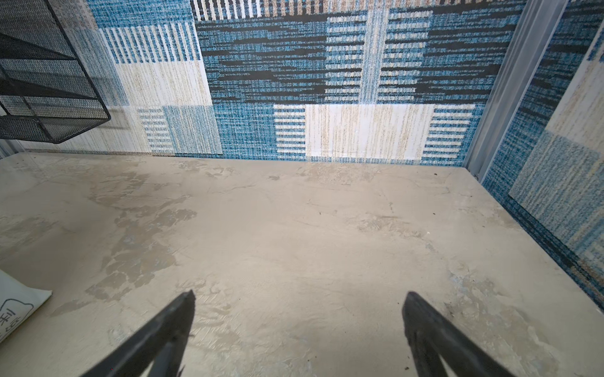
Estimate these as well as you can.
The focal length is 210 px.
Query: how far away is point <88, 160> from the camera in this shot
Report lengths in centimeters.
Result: 51.6 centimeters
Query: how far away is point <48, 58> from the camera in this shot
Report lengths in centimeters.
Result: 40.5 centimeters
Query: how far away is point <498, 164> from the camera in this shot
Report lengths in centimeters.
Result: 39.8 centimeters
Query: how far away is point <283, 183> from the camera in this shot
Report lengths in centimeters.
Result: 39.9 centimeters
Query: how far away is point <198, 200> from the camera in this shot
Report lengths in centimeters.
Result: 36.5 centimeters
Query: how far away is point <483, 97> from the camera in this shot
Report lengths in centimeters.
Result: 39.2 centimeters
